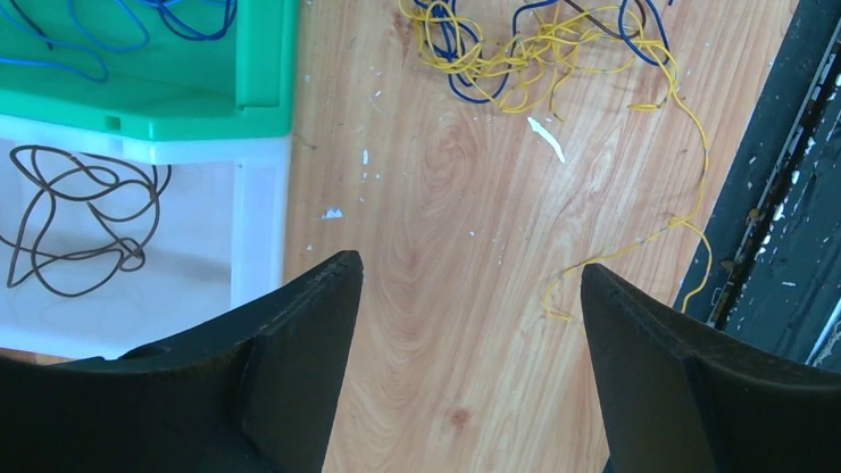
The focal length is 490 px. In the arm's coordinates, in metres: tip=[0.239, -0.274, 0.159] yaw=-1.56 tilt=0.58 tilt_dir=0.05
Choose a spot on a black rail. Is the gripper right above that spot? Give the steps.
Black rail: pixel (824, 155)
Spot straight below the gripper: (480, 164)
Gap right in the picture ≈ 0.203 m
Gap up in the picture ≈ 0.009 m
Picture right, in the arm's axes = (cos(yaw), sin(yaw)) = (cos(-1.56), sin(-1.56)) = (0.011, -1.000)
Picture up, in the arm's axes = (-sin(yaw), cos(yaw)) = (1.000, 0.011)
Move = gap right * picture right + gap up * picture up = 0.203 * (0.011, -1.000) + 0.009 * (1.000, 0.011) = (0.011, -0.203) m
Goal = tip + move = (0.239, -0.274) + (0.011, -0.203) = (0.250, -0.477) m
Distance to move = sqrt(0.011^2 + (-0.203)^2) = 0.203 m
Lined up (within 0.02 m)? 0.203 >= 0.02, so no
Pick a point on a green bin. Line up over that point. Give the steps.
Green bin: pixel (266, 30)
Spot straight below the gripper: (480, 164)
Gap right in the picture ≈ -0.101 m
Gap up in the picture ≈ 0.072 m
Picture right, in the arm's axes = (cos(yaw), sin(yaw)) = (cos(-1.56), sin(-1.56)) = (0.011, -1.000)
Picture up, in the arm's axes = (-sin(yaw), cos(yaw)) = (1.000, 0.011)
Move = gap right * picture right + gap up * picture up = -0.101 * (0.011, -1.000) + 0.072 * (1.000, 0.011) = (0.071, 0.102) m
Goal = tip + move = (0.239, -0.274) + (0.071, 0.102) = (0.310, -0.172) m
Distance to move = sqrt(0.071^2 + 0.102^2) = 0.124 m
Already lined up (within 0.02 m)? 0.124 >= 0.02, so no
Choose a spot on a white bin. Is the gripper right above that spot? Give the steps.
White bin: pixel (255, 213)
Spot straight below the gripper: (480, 164)
Gap right in the picture ≈ -0.118 m
Gap up in the picture ≈ -0.019 m
Picture right, in the arm's axes = (cos(yaw), sin(yaw)) = (cos(-1.56), sin(-1.56)) = (0.011, -1.000)
Picture up, in the arm's axes = (-sin(yaw), cos(yaw)) = (1.000, 0.011)
Move = gap right * picture right + gap up * picture up = -0.118 * (0.011, -1.000) + (-0.019) * (1.000, 0.011) = (-0.020, 0.118) m
Goal = tip + move = (0.239, -0.274) + (-0.020, 0.118) = (0.219, -0.156) m
Distance to move = sqrt((-0.020)^2 + 0.118^2) = 0.120 m
Lined up (within 0.02 m)? 0.120 >= 0.02, so no
